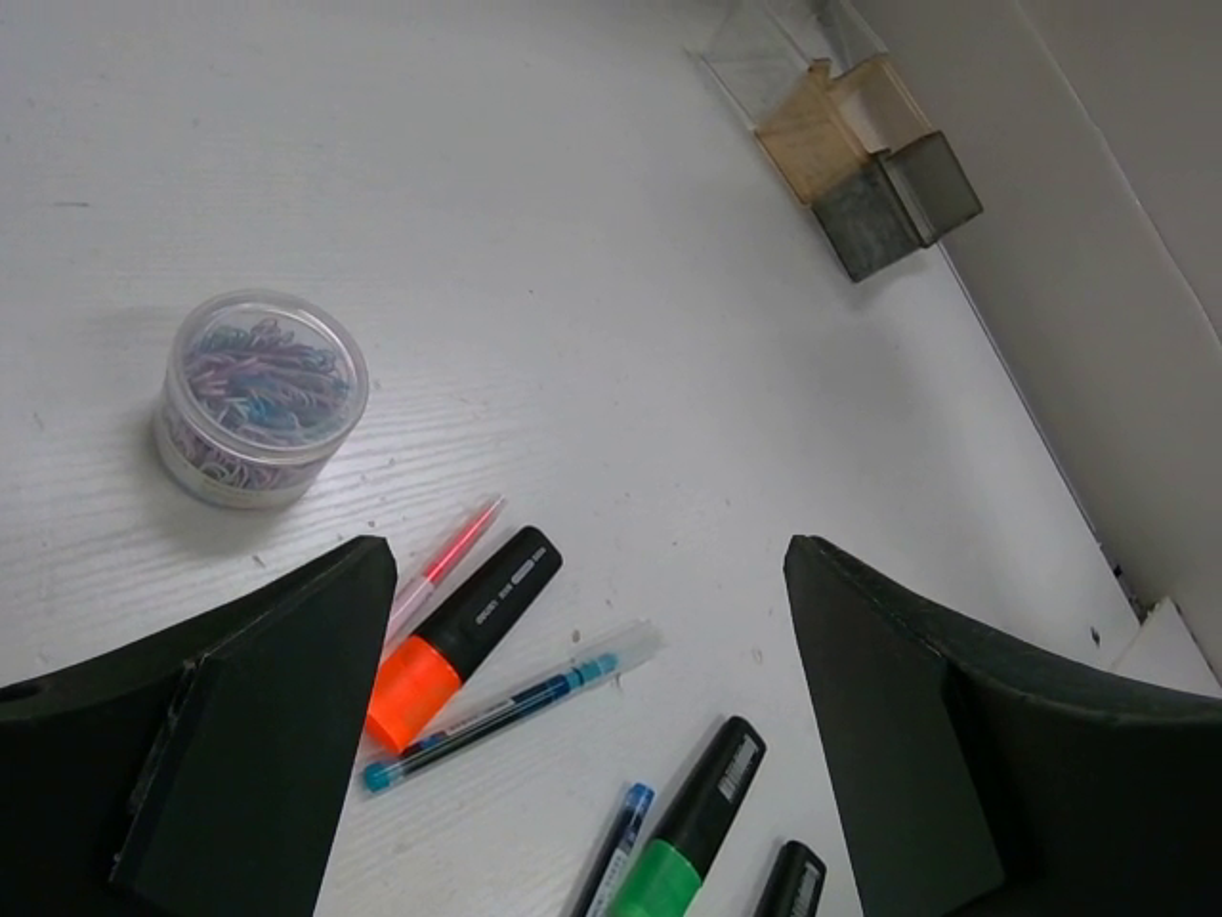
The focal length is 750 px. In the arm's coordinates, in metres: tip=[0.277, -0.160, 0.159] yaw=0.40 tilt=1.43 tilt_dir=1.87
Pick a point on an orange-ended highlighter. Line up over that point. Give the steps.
Orange-ended highlighter: at (455, 639)
Spot straight below the gripper: (360, 692)
Gap right in the picture ≈ 0.027 m
Gap up in the picture ≈ 0.019 m
Picture right, in the arm's axes = (cos(yaw), sin(yaw)) = (cos(0.40), sin(0.40)) = (0.921, 0.389)
Picture up, in the arm's axes = (-sin(yaw), cos(yaw)) = (-0.389, 0.921)
Move = gap right · picture right + gap up · picture up = 0.027 · (0.921, 0.389) + 0.019 · (-0.389, 0.921) = (0.017, 0.028) m
Goal = tip + move = (0.277, -0.160) + (0.017, 0.028) = (0.294, -0.132) m
Length of the move = √(0.017² + 0.028²) = 0.033 m
Lined up before the move (within 0.02 m)? 0.033 ≥ 0.02, so no
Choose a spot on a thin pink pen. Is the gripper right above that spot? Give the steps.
Thin pink pen: at (413, 593)
Spot straight below the gripper: (360, 692)
Gap right in the picture ≈ 0.011 m
Gap up in the picture ≈ 0.036 m
Picture right, in the arm's axes = (cos(yaw), sin(yaw)) = (cos(0.40), sin(0.40)) = (0.921, 0.389)
Picture up, in the arm's axes = (-sin(yaw), cos(yaw)) = (-0.389, 0.921)
Move = gap right · picture right + gap up · picture up = 0.011 · (0.921, 0.389) + 0.036 · (-0.389, 0.921) = (-0.004, 0.037) m
Goal = tip + move = (0.277, -0.160) + (-0.004, 0.037) = (0.273, -0.123) m
Length of the move = √((-0.004)² + 0.037²) = 0.037 m
Lined up (within 0.02 m)? 0.037 ≥ 0.02, so no
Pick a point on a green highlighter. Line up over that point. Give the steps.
Green highlighter: at (673, 868)
Spot straight below the gripper: (360, 692)
Gap right in the picture ≈ 0.125 m
Gap up in the picture ≈ -0.054 m
Picture right, in the arm's axes = (cos(yaw), sin(yaw)) = (cos(0.40), sin(0.40)) = (0.921, 0.389)
Picture up, in the arm's axes = (-sin(yaw), cos(yaw)) = (-0.389, 0.921)
Move = gap right · picture right + gap up · picture up = 0.125 · (0.921, 0.389) + (-0.054) · (-0.389, 0.921) = (0.136, -0.001) m
Goal = tip + move = (0.277, -0.160) + (0.136, -0.001) = (0.413, -0.161) m
Length of the move = √(0.136² + (-0.001)²) = 0.136 m
Lined up before the move (within 0.02 m)? 0.136 ≥ 0.02, so no
